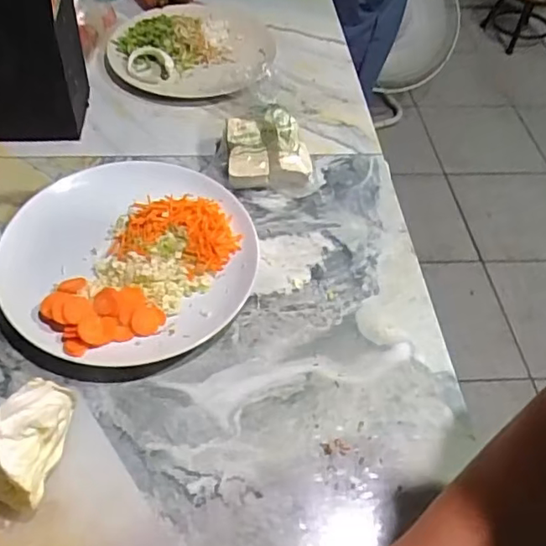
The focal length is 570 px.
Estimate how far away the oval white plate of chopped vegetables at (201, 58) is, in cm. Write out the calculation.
Edges: (105, 52), (276, 52)
True span ≈ 25.2 cm
Apparent span = 276 - 105 = 171 px
Distance = focal length × true span / apparent span = 570 × 25.2 / 171 = 84.0 cm
